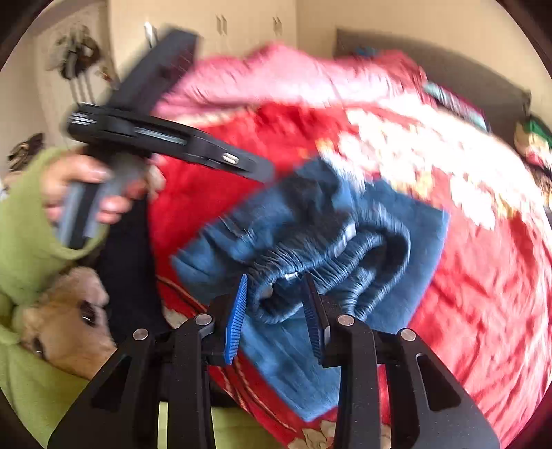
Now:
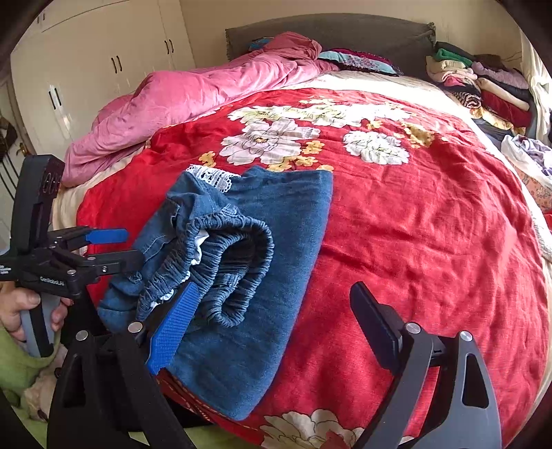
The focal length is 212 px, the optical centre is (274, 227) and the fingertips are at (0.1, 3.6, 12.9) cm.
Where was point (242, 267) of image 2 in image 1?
[370, 269]
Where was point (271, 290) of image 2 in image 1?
[389, 302]
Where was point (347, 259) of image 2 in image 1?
[446, 297]
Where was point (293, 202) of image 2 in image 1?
[420, 230]
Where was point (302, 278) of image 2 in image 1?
[417, 300]
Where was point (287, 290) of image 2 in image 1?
[405, 306]
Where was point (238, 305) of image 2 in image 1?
[365, 304]
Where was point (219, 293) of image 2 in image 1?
[355, 285]
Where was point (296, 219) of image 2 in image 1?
[421, 246]
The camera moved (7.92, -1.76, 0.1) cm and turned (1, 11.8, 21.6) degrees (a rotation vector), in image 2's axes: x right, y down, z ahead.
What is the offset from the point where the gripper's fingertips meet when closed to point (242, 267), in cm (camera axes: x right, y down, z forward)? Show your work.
Match in image 1: (370, 269)
Lens distortion: too large to triangulate
Estimated depth ≈ 15.2 cm
Right of the camera = (x − centre x) × depth ÷ focal length = (242 − 274) × 15.2 ÷ 212 = -2.3 cm
Down from the camera = (y − centre y) × depth ÷ focal length = (267 − 227) × 15.2 ÷ 212 = 2.9 cm
Offset = (right, down, depth) − fingertips = (-2.3, 2.9, 15.2) − (0.1, 3.6, 12.9) = (-2.4, -0.7, 2.3) cm
Between the fingers? no
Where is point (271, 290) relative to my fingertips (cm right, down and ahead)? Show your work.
Match in image 1: (389, 302)
Lens distortion: too large to triangulate
Estimated depth ≈ 15.7 cm
Right of the camera ≈ -0.2 cm
Down from the camera ≈ 4.9 cm
Offset = (right, down, depth) − fingertips = (-0.2, 4.9, 15.7) − (0.1, 3.6, 12.9) = (-0.3, 1.3, 2.8) cm
Between the fingers? no
